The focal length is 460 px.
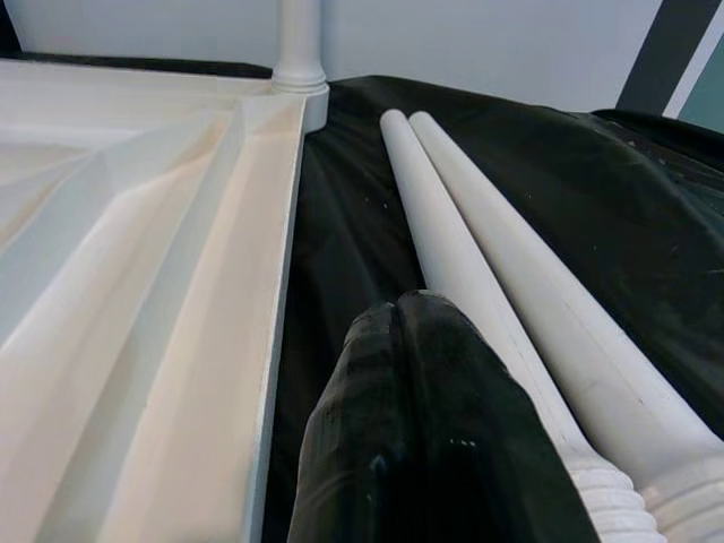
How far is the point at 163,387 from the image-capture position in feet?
0.574

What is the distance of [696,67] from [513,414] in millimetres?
761

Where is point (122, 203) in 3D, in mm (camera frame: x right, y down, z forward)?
(-147, -39, 278)

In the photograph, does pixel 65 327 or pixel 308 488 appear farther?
pixel 65 327

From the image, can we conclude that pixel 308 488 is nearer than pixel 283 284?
Yes

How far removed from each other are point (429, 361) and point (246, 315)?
148 millimetres

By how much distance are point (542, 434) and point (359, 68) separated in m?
0.607

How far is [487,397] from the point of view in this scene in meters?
0.061

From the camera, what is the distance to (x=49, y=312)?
19.9 centimetres

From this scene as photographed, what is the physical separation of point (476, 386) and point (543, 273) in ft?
0.539

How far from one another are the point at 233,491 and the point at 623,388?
13.4cm

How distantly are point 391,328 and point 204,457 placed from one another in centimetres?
10.4

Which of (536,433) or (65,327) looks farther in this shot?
(65,327)

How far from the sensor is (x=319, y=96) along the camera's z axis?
17.70 inches

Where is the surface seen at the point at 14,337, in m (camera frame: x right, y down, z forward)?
(-0.144, 0.029, 0.187)

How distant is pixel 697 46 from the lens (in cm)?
60.1

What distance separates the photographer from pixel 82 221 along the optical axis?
250mm

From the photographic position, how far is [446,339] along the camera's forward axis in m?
0.070

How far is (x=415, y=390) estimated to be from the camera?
0.215 ft

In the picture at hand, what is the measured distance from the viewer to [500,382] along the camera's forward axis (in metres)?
0.064

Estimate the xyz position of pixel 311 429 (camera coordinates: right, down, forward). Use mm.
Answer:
(-7, 23, 65)
